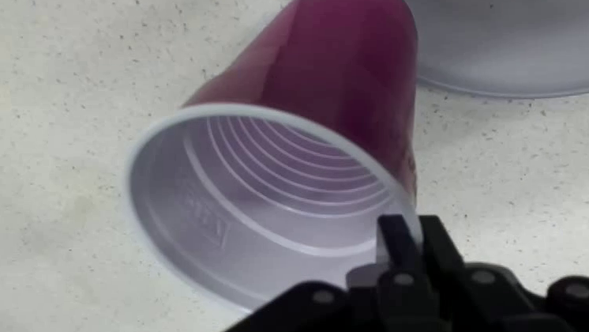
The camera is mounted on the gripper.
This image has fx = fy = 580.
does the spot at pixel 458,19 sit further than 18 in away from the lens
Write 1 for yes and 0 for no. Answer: 0
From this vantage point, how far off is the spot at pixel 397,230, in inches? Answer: I'd estimate 5.9 in.
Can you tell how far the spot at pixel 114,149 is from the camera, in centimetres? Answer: I'd say 40.3 cm.
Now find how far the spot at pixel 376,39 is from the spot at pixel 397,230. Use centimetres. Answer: Around 8.0 cm, point to point.
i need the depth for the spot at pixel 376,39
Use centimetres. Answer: Maybe 20.3 cm.
